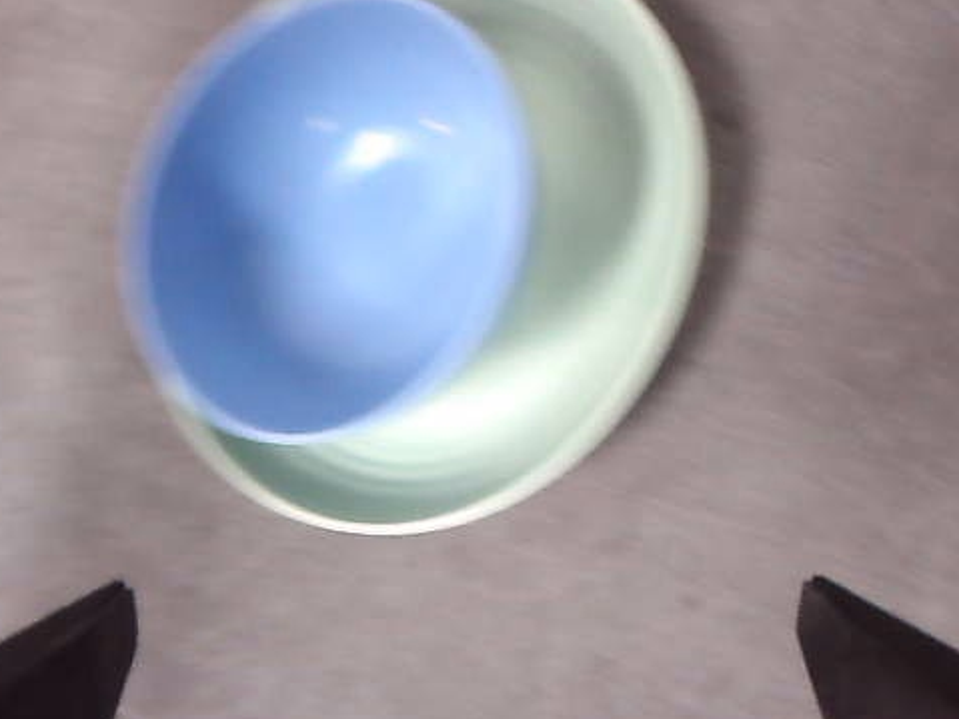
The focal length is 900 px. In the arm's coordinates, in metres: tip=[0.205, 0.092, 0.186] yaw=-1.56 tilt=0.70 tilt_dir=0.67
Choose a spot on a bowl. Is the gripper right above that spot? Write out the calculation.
Bowl: pixel (329, 217)
Going straight down, the gripper lands at: (719, 575)
Offset right in the picture ≈ -0.131 m
Offset up in the picture ≈ 0.124 m
Picture right, in the arm's axes = (cos(yaw), sin(yaw)) = (cos(-1.56), sin(-1.56)) = (0.011, -1.000)
Picture up, in the arm's axes = (-sin(yaw), cos(yaw)) = (1.000, 0.011)
Move = offset right × picture right + offset up × picture up = -0.131 × (0.011, -1.000) + 0.124 × (1.000, 0.011) = (0.123, 0.132) m
New position = tip + move = (0.205, 0.092) + (0.123, 0.132) = (0.328, 0.224) m
Length of the move = √(0.123² + 0.132²) = 0.180 m
Lined up (within 0.02 m)? 0.180 ≥ 0.02, so no
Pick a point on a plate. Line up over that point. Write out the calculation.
Plate: pixel (613, 217)
Going straight down, the gripper lands at: (719, 575)
Offset right in the picture ≈ -0.028 m
Offset up in the picture ≈ 0.112 m
Picture right, in the arm's axes = (cos(yaw), sin(yaw)) = (cos(-1.56), sin(-1.56)) = (0.011, -1.000)
Picture up, in the arm's axes = (-sin(yaw), cos(yaw)) = (1.000, 0.011)
Move = offset right × picture right + offset up × picture up = -0.028 × (0.011, -1.000) + 0.112 × (1.000, 0.011) = (0.112, 0.029) m
New position = tip + move = (0.205, 0.092) + (0.112, 0.029) = (0.317, 0.121) m
Length of the move = √(0.112² + 0.029²) = 0.116 m
Already lined up (within 0.02 m)? 0.116 ≥ 0.02, so no
